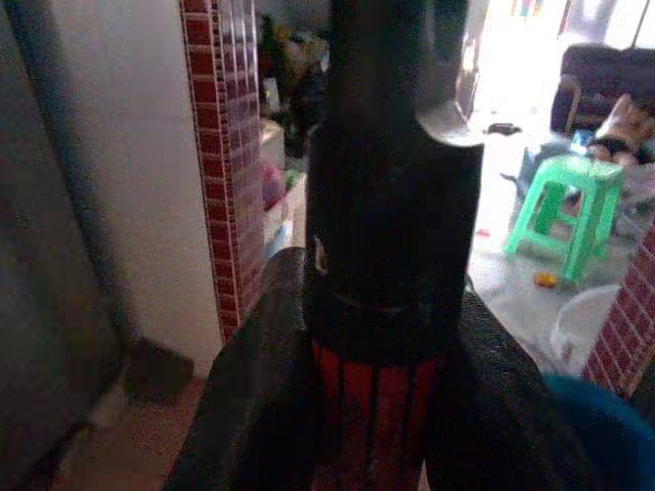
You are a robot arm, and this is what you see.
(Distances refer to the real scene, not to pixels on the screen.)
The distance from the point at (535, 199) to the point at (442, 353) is 172.2 cm.
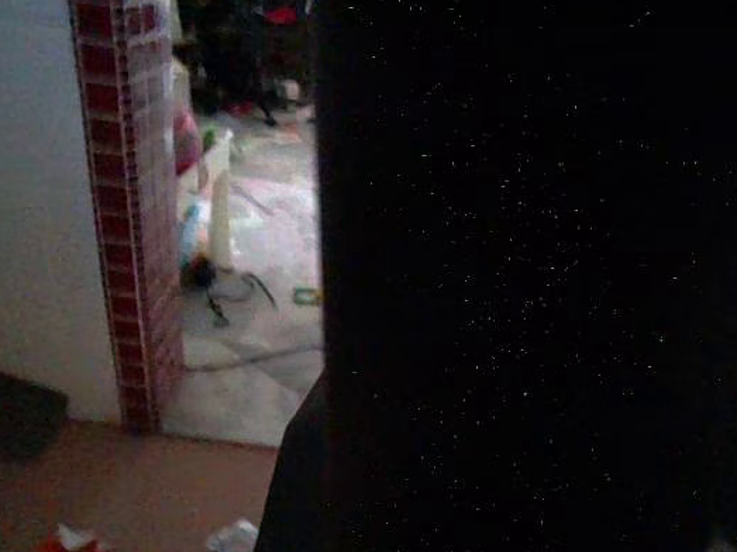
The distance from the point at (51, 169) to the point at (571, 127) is 88.7 cm.
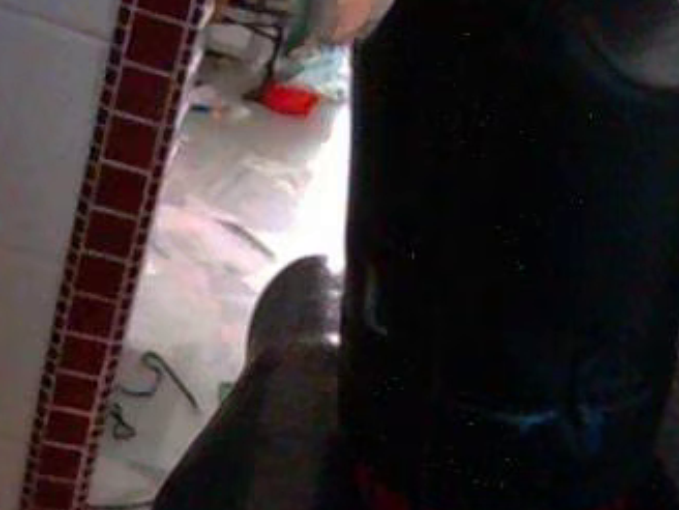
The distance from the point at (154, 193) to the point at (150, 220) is 3.0 cm.
